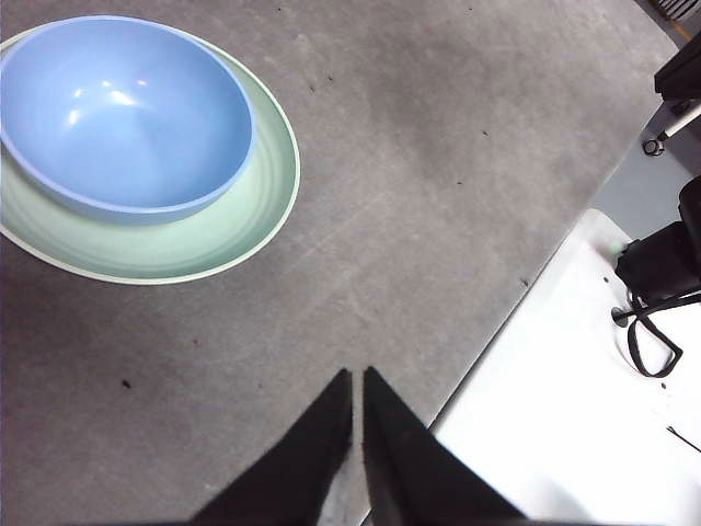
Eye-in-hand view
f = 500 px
(1) Checking: how far is the green plate at (257, 202) from my camera right now? Answer in a sentence.
Solution: The image puts the green plate at (257, 202) at a depth of 0.343 m.
(2) Quick one: pixel (195, 179) nearer the lens than pixel (104, 326)? True or false?
Solution: false
(3) What distance is there between pixel (167, 226) and the blue bowl at (122, 113)? Answer in a sentence.
Solution: The segment joining pixel (167, 226) and the blue bowl at (122, 113) has a length of 0.086 m.
(4) Let me know the depth of pixel (504, 456). Tell me briefly.
Solution: Along the camera's viewing axis, pixel (504, 456) is 0.353 m out.
